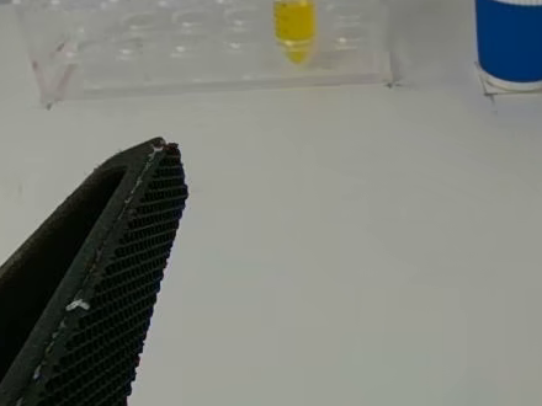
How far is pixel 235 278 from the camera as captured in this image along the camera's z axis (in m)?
0.416

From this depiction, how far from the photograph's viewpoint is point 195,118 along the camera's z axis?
54.1 centimetres

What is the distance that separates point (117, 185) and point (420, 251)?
12.43 inches

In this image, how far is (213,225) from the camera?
45.1 centimetres

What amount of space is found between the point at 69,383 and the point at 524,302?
32.2 cm

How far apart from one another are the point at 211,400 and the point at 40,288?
26.6 centimetres

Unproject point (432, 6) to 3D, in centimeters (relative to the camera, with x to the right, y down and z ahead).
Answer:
(13.4, -16.3, 64.9)

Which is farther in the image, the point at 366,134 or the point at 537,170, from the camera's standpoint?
the point at 366,134

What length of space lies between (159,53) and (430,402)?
0.331 metres

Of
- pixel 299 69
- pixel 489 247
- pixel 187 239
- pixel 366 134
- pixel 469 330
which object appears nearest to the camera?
pixel 469 330

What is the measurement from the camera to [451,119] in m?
0.511

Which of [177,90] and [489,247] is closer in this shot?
[489,247]

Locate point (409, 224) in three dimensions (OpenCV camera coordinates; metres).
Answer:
(0.076, 0.012, 0.434)

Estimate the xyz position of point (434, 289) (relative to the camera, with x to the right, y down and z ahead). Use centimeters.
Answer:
(8.1, 4.3, 39.3)

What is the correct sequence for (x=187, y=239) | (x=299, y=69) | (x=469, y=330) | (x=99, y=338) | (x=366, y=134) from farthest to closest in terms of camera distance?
(x=299, y=69) > (x=366, y=134) > (x=187, y=239) > (x=469, y=330) > (x=99, y=338)

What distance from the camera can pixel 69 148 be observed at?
1.725 feet

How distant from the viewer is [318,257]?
42.1 centimetres

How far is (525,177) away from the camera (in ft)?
1.494

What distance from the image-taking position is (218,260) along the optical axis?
16.85 inches

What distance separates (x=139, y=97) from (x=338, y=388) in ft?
0.949

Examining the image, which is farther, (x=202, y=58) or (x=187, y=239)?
(x=202, y=58)

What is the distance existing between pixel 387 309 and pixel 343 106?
190 millimetres

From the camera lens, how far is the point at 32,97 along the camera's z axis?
581mm
